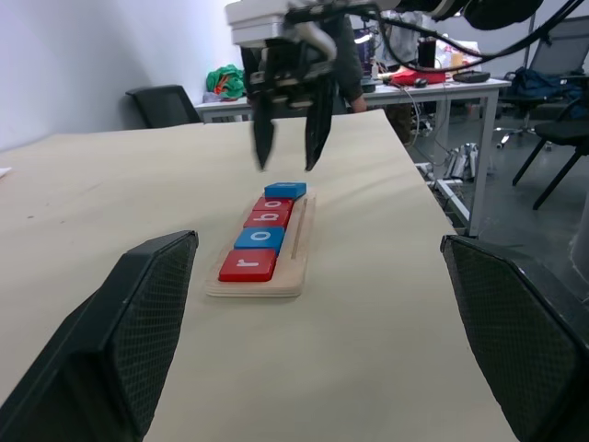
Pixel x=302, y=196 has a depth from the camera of 304 mm.
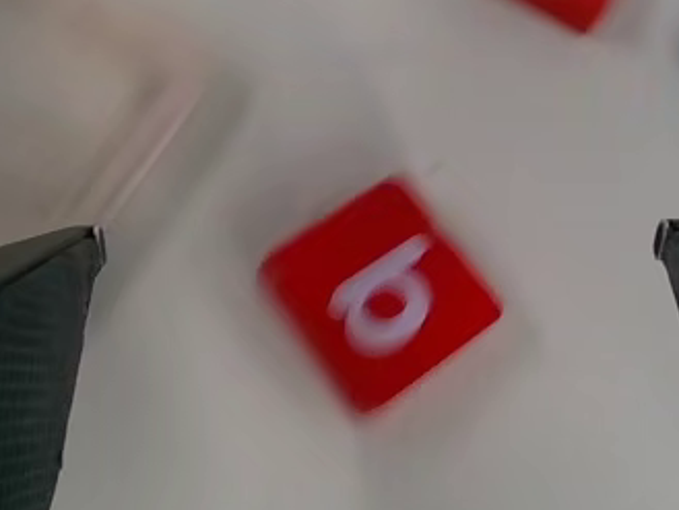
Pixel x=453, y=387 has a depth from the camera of 139 mm.
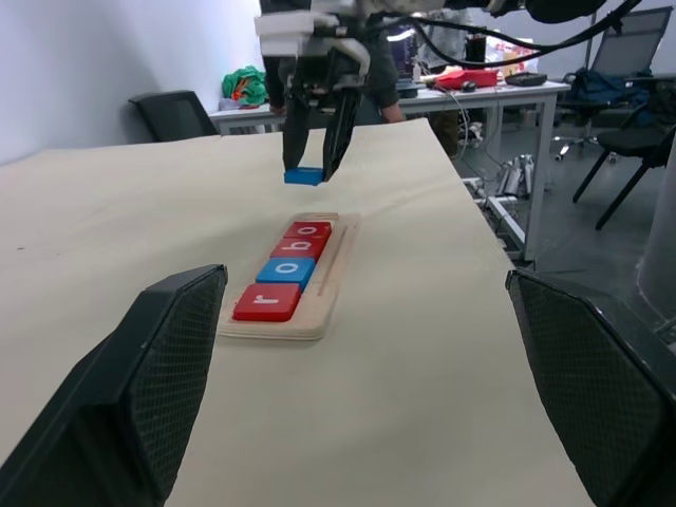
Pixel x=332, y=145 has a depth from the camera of 325 mm.
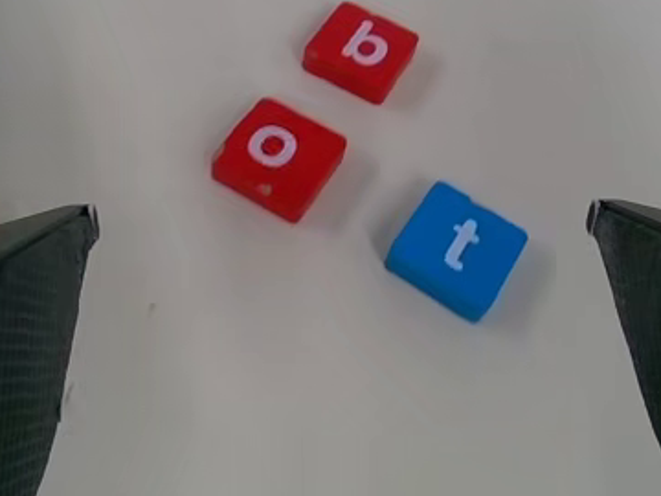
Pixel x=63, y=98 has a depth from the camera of 216 mm.
